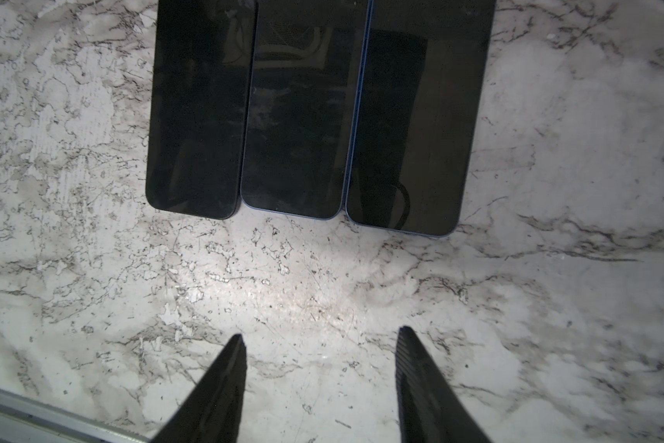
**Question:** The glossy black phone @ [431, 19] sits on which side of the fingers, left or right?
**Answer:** right

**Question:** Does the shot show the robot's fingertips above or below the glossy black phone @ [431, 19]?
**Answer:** below

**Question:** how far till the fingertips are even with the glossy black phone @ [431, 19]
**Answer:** ~123mm

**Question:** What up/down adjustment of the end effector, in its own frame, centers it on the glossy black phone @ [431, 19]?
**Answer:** up 109mm

